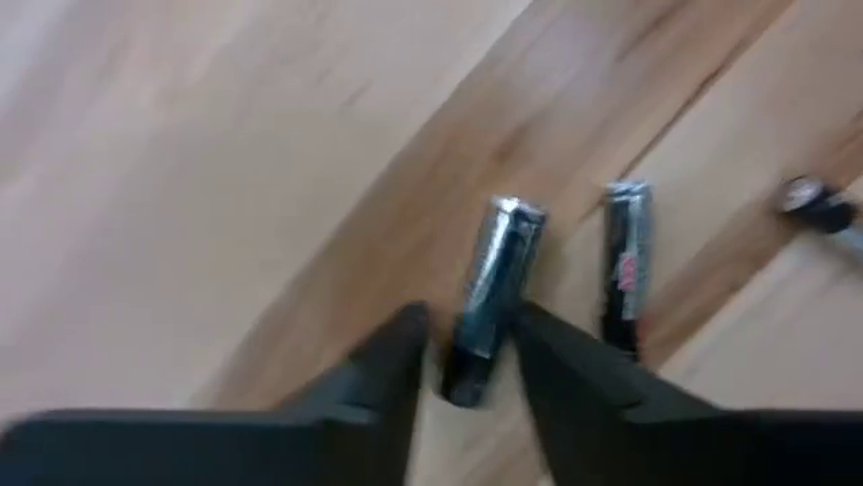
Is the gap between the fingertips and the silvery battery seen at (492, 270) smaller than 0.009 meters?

No

